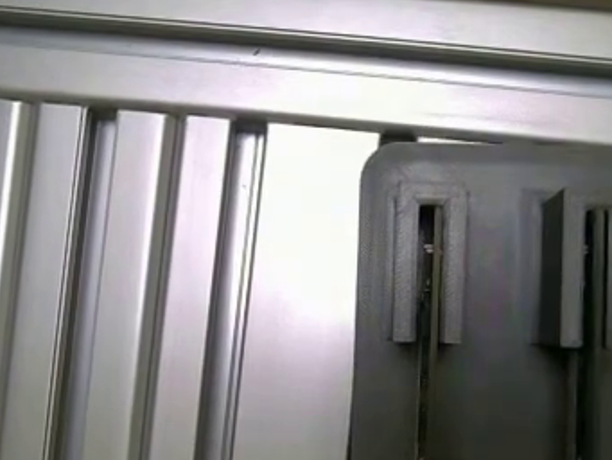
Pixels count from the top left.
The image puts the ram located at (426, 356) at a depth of 16.5 cm.
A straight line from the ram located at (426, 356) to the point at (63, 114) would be 11.5 cm long.
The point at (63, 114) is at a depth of 19.6 cm.
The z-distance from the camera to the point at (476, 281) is 17.3 cm.
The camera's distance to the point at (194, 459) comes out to 18.1 cm.
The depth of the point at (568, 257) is 15.2 cm.
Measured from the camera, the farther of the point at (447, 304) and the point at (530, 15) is the point at (530, 15).
